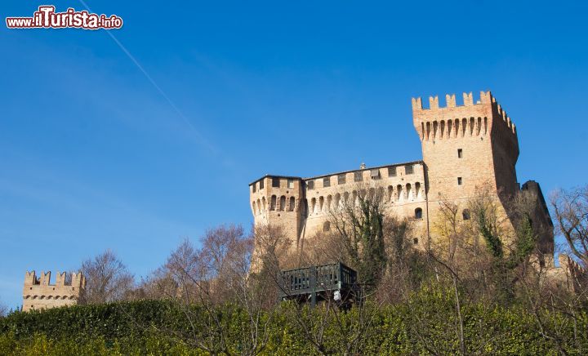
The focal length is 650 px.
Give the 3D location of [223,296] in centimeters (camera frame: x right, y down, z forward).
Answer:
(-331, 557, 3038)

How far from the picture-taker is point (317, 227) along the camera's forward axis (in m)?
56.2

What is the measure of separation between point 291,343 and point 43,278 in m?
35.4

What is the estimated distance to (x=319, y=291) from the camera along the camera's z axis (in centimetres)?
2225

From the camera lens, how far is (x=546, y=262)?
40.1 m

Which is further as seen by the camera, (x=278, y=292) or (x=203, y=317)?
(x=278, y=292)

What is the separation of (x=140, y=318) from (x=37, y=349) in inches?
146

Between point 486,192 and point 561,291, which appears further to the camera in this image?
point 486,192

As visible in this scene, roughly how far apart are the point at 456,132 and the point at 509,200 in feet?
23.1

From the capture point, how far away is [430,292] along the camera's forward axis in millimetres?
20594

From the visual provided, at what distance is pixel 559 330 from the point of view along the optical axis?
50.9ft

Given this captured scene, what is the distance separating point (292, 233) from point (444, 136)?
1539 cm

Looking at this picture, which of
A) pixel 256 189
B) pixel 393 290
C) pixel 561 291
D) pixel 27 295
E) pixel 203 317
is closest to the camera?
pixel 203 317

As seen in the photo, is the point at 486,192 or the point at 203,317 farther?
the point at 486,192

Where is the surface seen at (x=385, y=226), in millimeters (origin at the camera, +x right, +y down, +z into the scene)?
(6945, 3673, 48969)

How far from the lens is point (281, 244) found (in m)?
53.9

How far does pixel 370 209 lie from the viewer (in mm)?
46219

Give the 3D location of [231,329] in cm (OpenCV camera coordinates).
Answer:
(-191, 464, 1983)

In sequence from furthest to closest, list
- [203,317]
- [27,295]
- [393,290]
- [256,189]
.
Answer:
[256,189]
[27,295]
[393,290]
[203,317]

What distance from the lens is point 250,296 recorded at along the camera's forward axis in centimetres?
1758

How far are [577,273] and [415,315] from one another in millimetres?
27438

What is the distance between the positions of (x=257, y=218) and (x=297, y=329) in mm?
39805

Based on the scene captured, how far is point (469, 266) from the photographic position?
35281 mm
